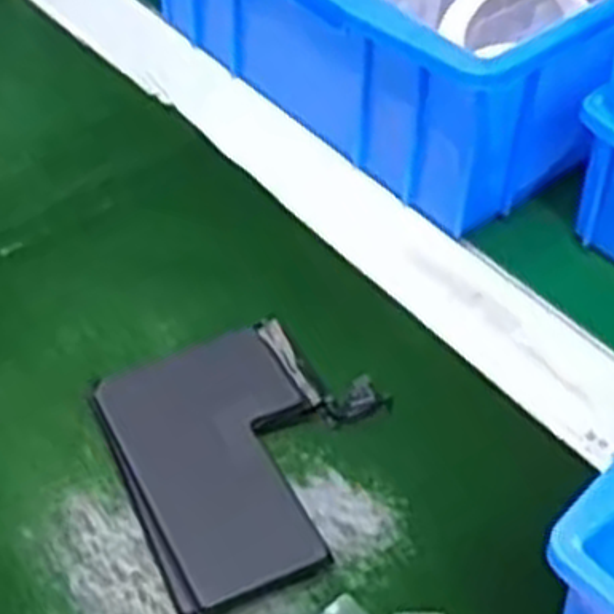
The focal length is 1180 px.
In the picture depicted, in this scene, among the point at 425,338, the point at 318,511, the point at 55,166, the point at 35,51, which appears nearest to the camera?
the point at 318,511

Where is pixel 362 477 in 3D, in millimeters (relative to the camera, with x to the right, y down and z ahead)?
(17, 53, 372)

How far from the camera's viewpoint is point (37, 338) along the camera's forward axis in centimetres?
40.8

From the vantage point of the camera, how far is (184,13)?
52.2 cm

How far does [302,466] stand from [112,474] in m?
0.059

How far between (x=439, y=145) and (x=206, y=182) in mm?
91

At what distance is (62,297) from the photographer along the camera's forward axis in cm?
42.1

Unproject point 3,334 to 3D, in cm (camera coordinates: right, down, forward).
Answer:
(-10.6, 1.0, 40.8)

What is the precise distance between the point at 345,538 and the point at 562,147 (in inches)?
7.14

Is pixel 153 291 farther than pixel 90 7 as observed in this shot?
No

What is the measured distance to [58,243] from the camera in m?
0.443

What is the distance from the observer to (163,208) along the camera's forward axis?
44.9cm

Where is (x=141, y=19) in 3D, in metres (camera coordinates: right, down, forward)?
(-0.083, -0.144, 0.580)

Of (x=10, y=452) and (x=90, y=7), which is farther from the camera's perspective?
(x=90, y=7)

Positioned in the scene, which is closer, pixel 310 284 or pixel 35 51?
pixel 310 284

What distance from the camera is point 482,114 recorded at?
1.333ft

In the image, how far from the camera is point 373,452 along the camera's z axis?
0.378 metres

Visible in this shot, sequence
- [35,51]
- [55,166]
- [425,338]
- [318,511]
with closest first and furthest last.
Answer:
[318,511] < [425,338] < [55,166] < [35,51]

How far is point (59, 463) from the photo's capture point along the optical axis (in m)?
0.369

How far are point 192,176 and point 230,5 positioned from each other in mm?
83

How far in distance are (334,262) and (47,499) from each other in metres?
0.133

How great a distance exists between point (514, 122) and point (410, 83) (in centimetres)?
3.8

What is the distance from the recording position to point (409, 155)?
445 millimetres
